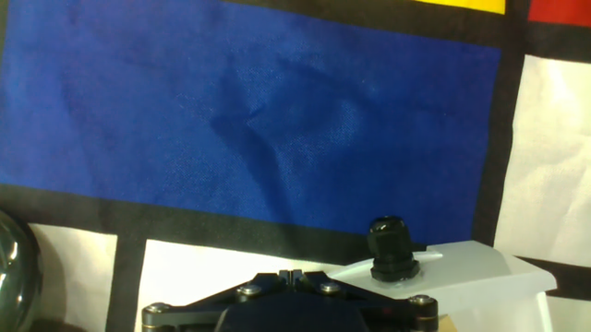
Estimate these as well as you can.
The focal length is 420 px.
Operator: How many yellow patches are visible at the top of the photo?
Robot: One
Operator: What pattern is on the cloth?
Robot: Coloured blocks divided by thick black lines
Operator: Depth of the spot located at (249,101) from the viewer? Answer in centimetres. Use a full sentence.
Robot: Along the camera's viewing axis, the spot located at (249,101) is 31 cm out.
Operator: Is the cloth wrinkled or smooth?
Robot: Wrinkled
